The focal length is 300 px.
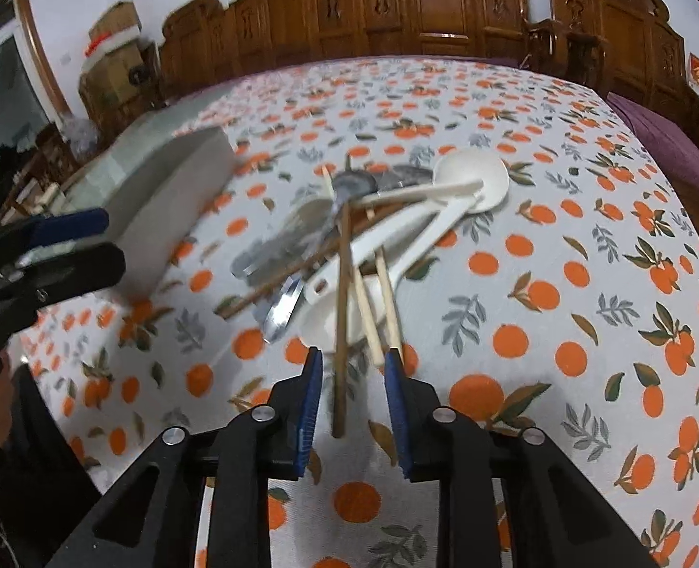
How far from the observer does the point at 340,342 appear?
0.138 m

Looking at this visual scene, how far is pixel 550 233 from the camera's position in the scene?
0.176m

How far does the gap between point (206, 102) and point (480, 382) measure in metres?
0.817

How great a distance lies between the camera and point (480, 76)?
392 mm

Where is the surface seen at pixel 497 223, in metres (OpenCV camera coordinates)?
(0.104, -0.043, 0.190)

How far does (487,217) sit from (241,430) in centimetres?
19.8

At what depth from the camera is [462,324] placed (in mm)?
152

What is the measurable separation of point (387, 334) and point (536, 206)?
0.157 metres

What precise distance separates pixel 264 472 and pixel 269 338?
0.365ft

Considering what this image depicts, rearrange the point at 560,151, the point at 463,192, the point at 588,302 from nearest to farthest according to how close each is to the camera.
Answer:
1. the point at 588,302
2. the point at 463,192
3. the point at 560,151

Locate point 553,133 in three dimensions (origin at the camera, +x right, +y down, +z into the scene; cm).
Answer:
(23.9, -17.7, 25.6)

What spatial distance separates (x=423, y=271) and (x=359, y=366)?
0.070m

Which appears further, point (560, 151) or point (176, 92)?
point (176, 92)

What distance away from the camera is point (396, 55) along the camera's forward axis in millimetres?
948

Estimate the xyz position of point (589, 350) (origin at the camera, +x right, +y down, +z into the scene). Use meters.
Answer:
(0.135, 0.038, 0.125)

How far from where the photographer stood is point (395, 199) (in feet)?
0.637

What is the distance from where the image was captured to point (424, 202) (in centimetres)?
19.2

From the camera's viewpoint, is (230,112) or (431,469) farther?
(230,112)

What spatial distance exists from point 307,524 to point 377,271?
14.5 centimetres

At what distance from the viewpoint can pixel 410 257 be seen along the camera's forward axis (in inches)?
7.09

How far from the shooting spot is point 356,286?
160mm

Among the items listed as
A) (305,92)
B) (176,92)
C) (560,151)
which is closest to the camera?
(560,151)

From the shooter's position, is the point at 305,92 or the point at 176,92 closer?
the point at 305,92
